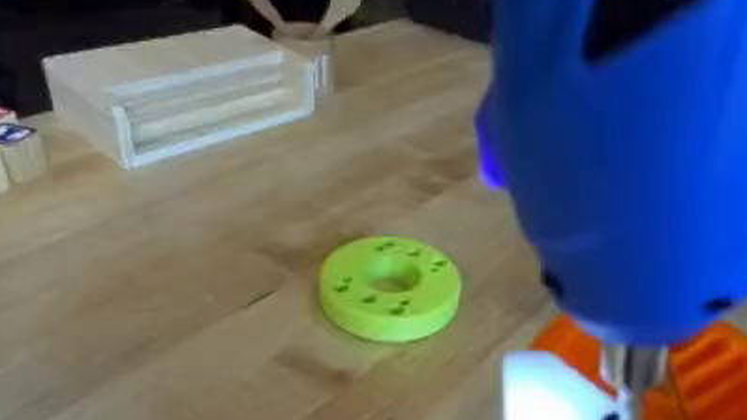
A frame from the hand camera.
1. Need the wooden box's length. (Unit: centimeters)
22.1 centimeters.
2. In this image, which is closer: the wooden box or the lime-green disc?
The lime-green disc.
